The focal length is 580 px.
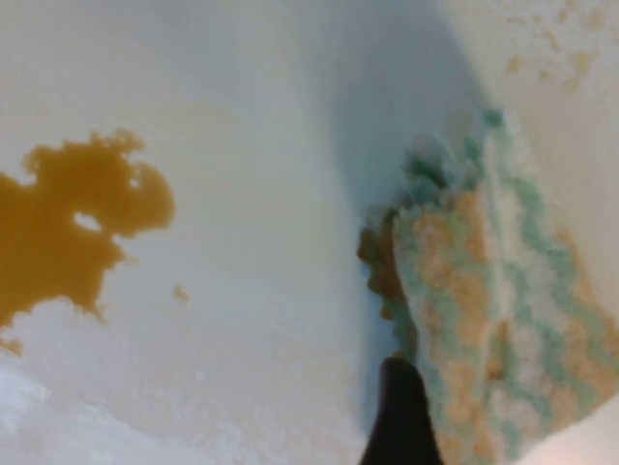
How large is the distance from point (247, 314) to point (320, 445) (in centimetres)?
5.9

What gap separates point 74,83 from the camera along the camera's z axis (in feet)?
0.653

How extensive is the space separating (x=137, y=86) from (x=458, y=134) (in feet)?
0.358

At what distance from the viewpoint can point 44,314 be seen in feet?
0.732

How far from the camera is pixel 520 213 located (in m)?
0.199

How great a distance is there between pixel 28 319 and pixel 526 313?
183 millimetres

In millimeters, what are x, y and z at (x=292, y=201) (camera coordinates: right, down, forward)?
(-3, -14, 206)

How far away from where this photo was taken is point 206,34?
0.195 meters

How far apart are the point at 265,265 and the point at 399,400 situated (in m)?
0.124

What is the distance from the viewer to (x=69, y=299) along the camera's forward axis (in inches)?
8.70

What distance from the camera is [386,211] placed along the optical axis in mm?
205

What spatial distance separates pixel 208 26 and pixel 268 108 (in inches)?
1.29

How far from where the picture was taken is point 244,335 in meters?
0.220

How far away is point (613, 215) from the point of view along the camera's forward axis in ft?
0.656

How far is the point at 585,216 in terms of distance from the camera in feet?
0.658

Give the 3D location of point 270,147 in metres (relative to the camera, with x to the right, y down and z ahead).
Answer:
(-0.011, -0.032, 0.203)

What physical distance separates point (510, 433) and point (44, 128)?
19.4 centimetres

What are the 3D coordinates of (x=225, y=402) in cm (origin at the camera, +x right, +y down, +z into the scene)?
(-2.9, 6.3, 22.6)
